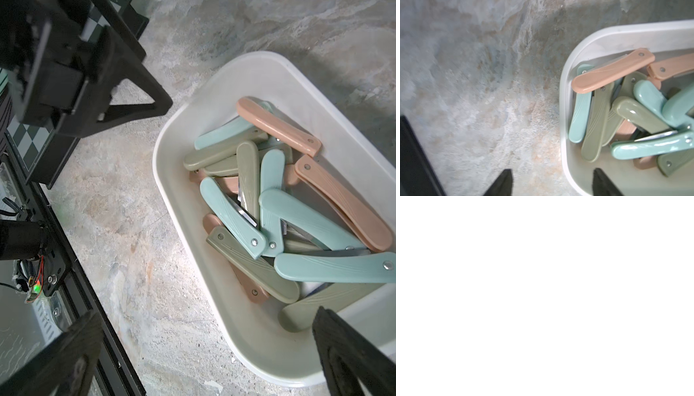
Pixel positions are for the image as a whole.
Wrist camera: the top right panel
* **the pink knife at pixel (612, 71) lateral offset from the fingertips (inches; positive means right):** 2.8
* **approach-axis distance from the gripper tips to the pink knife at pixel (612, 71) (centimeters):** 8.9
